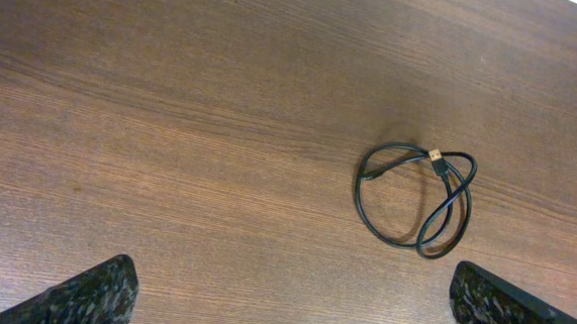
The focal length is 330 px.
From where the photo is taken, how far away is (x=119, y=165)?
340mm

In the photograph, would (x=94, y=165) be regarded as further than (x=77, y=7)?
No

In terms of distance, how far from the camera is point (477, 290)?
82 millimetres

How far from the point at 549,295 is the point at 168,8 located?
0.608 metres

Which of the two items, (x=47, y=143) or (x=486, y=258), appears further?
(x=486, y=258)

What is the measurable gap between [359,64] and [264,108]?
149mm

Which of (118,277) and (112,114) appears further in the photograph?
(112,114)

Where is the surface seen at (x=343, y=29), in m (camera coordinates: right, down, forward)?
(0.075, -0.182, 0.446)

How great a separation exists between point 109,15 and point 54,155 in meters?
0.170

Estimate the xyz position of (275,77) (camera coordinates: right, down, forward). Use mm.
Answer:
(-16, -105, 405)

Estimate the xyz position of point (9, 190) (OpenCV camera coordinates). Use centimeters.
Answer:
(-26.0, 2.6, 31.4)

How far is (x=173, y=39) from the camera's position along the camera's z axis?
1.269 ft

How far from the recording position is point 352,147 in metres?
0.405

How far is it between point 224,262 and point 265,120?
0.540 feet

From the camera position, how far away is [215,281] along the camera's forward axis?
0.334m

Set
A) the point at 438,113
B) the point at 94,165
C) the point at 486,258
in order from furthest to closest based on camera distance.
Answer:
1. the point at 438,113
2. the point at 486,258
3. the point at 94,165

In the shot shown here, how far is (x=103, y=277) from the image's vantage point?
0.081m

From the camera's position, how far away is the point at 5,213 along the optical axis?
0.309m

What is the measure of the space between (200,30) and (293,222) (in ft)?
0.833

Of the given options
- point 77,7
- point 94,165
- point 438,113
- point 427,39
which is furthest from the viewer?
point 427,39

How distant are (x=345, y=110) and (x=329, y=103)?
2.2 cm

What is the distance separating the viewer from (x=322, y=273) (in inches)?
14.16

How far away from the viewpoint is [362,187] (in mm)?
395
